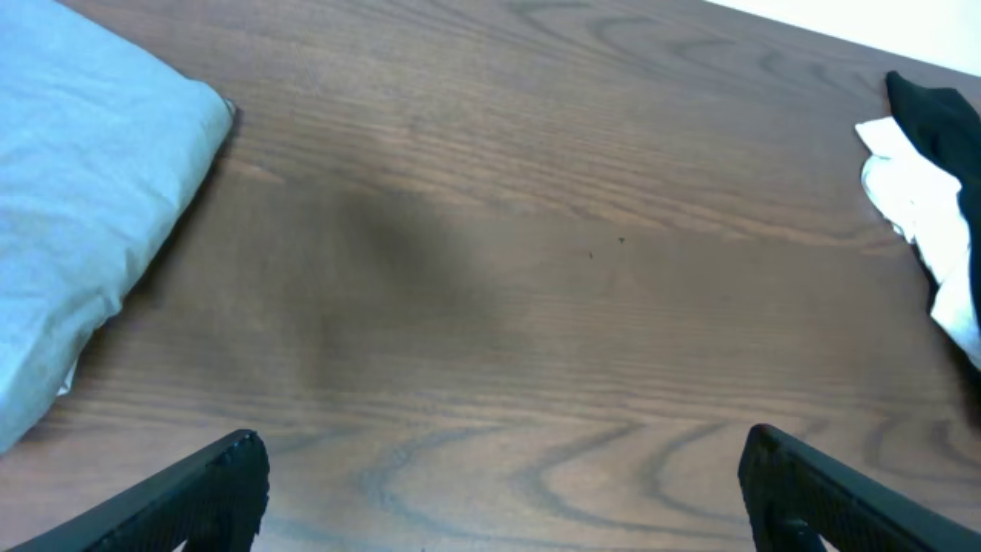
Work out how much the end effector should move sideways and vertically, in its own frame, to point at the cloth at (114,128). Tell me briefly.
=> Go 23.0 centimeters to the left and 2.2 centimeters up.
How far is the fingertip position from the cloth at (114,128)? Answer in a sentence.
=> Distance from the claw tips to the cloth at (114,128) is estimated at 33.1 centimeters.
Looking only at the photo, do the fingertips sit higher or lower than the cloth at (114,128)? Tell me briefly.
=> In the photo, the fingertips appear lower than the cloth at (114,128).
